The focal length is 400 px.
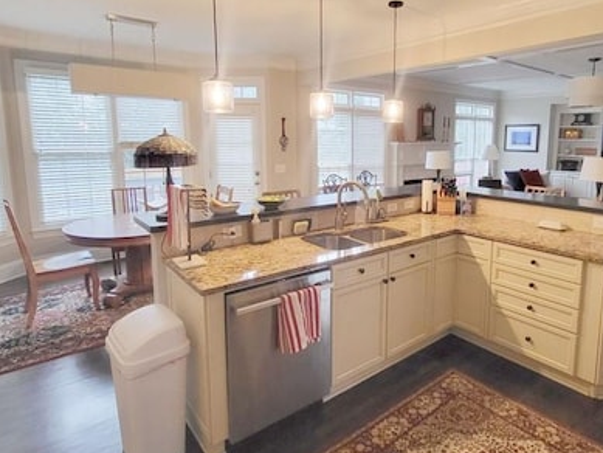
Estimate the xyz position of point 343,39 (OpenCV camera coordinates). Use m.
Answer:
(0.51, -2.17, 4.45)

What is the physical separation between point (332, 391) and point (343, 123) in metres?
4.50

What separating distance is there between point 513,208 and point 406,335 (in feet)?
4.84

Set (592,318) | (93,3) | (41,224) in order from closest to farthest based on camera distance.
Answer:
(592,318)
(93,3)
(41,224)

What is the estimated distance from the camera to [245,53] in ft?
17.9

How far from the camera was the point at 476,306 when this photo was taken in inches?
117

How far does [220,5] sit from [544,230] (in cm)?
329

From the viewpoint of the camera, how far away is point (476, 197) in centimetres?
355

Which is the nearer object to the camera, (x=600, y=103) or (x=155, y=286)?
(x=155, y=286)

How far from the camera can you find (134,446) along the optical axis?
2.10 meters

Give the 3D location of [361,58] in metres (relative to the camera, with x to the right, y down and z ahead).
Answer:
(0.76, -2.07, 4.69)

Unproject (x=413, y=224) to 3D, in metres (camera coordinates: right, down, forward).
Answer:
(0.95, -0.02, 3.24)

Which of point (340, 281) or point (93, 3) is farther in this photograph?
point (93, 3)

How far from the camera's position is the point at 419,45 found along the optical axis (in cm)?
383

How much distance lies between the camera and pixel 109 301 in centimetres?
410

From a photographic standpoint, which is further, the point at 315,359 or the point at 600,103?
the point at 600,103

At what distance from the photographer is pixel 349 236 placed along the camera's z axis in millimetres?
2957

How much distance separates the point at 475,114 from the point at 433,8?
556 cm

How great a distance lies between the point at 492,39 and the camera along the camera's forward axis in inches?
122

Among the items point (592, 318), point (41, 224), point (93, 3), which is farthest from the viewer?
point (41, 224)

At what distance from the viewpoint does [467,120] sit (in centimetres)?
787

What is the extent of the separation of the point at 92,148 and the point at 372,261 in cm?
428

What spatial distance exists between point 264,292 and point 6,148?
4.25m
